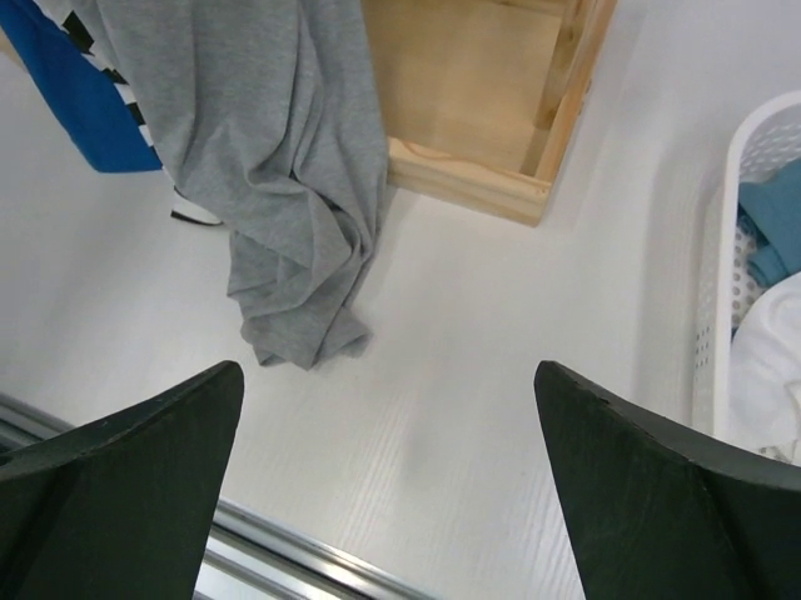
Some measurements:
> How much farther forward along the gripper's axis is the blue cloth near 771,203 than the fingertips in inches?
around 8.7 inches
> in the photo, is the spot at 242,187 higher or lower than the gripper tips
higher
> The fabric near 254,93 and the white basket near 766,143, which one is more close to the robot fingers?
the fabric
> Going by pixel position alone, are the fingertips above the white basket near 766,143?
no
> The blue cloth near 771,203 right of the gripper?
yes
